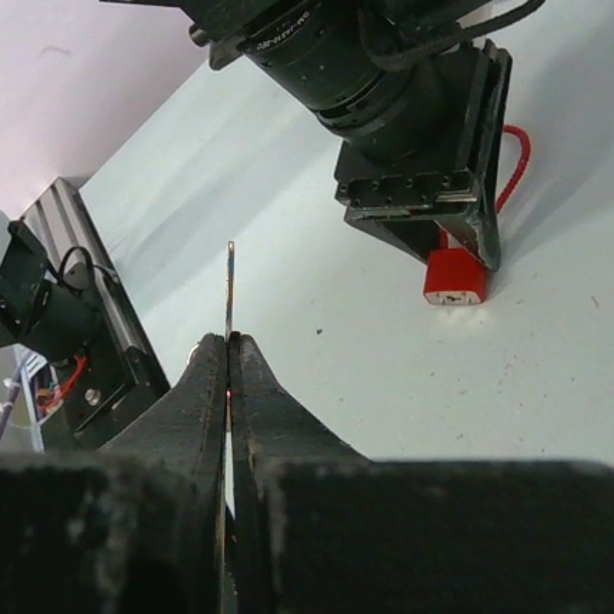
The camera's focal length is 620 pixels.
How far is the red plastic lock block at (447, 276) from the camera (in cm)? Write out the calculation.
Physical size ~ 3.3 cm
Opposite edges: (426, 276), (486, 276)
Size in pixels = 486 - 426 = 60 px
Distance from the camera = focal length * physical size / size in pixels = 620 * 3.3 / 60 = 34.1 cm
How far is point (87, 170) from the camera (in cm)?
83.7
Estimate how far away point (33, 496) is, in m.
0.03
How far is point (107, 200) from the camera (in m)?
0.71
